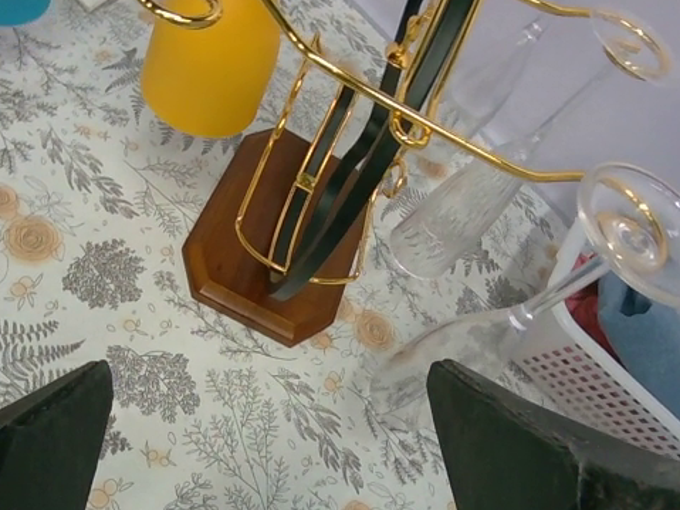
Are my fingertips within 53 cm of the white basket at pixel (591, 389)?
Yes
